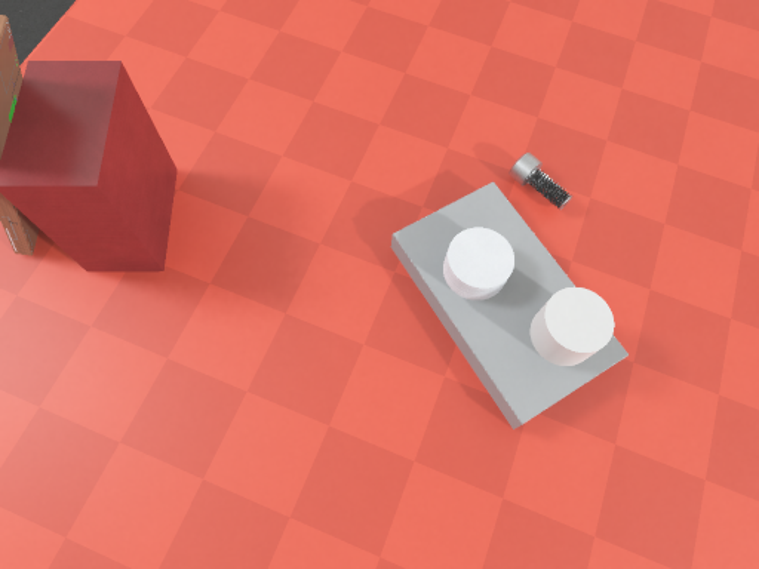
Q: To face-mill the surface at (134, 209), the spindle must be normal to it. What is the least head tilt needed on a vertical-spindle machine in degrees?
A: 90
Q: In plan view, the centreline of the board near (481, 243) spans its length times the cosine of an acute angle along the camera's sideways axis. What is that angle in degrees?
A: 59
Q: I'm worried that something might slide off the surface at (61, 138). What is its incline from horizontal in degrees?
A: 0
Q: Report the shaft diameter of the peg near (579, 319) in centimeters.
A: 3.5
